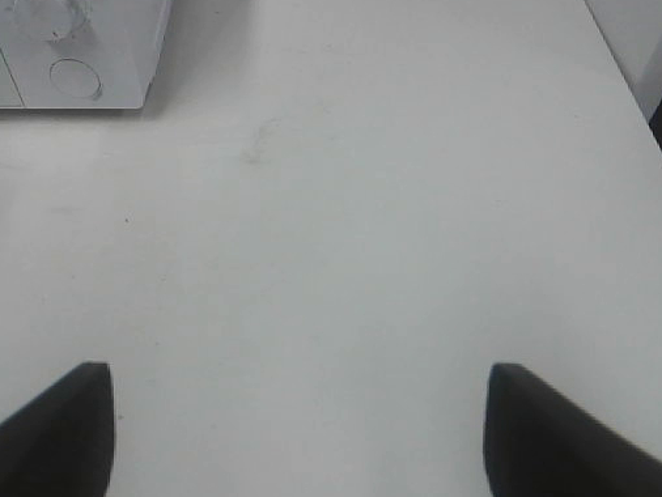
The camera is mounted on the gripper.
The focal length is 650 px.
Compare the depth of the spot at pixel column 529, row 207 and the spot at pixel column 9, row 438; which is closer to the camera?
the spot at pixel column 9, row 438

Which one is farther, camera-wise: the spot at pixel column 25, row 328 or the spot at pixel column 516, row 71?
the spot at pixel column 516, row 71

Is the distance from the camera to the spot at pixel column 211, row 187 greater than the distance to the spot at pixel column 7, row 347?
yes

